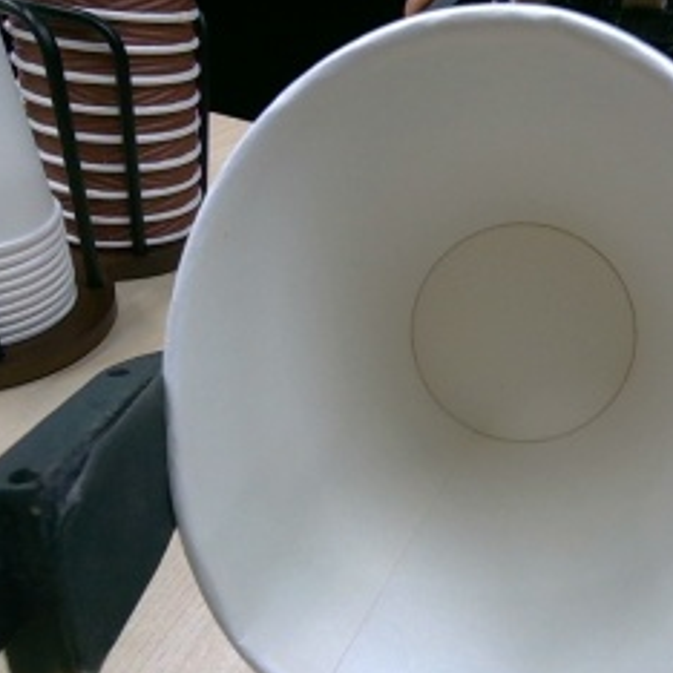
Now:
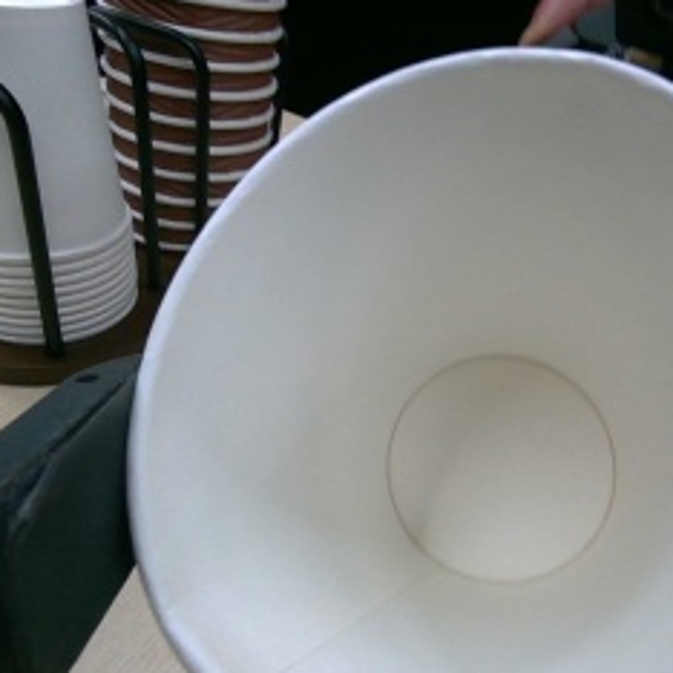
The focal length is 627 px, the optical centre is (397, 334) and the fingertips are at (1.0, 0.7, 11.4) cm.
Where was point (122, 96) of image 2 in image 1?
[37, 89]
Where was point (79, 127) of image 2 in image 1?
out of view
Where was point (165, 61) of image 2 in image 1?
[79, 47]
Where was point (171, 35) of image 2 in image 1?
[83, 18]
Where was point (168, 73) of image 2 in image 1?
[84, 59]
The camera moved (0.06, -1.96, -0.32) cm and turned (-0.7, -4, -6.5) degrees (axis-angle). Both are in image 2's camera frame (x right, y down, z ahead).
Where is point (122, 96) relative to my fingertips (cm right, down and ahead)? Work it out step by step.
Same point in image 1: (37, 89)
Lens distortion: small
Corrected for the turn = (37, 89) rotated by (0.7, 4, 6.5) degrees = (120, 53)
Shift in y = 53 - 96 = -43 px
Pixels from centre = 53 - 334 = -281 px
Depth = (focal length × move down - pixels from centre × move ahead) / shift = (627 × (-1.96) - (-281) × (-0.32)) / (-43) = (-1228.92 - 89.92) / (-43) = -1318.84 / (-43) = 30.7 cm
Right of the camera ≈ -13.6 cm
Down from the camera ≈ -11.8 cm
Offset = (right, down, depth) - fingertips = (-13.6, -11.8, 30.7) - (1.0, 0.7, 11.4) = (-14.6, -12.5, 19.3) cm
Between the fingers? no
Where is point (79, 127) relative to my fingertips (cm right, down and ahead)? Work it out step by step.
Same point in image 1: out of view, so can't triangulate
Depth by eye ≈ 23.6 cm
Right of the camera ≈ -12.1 cm
Down from the camera ≈ -7.9 cm
Offset = (right, down, depth) - fingertips = (-12.1, -7.9, 23.6) - (1.0, 0.7, 11.4) = (-13.1, -8.6, 12.2) cm
Between the fingers? no
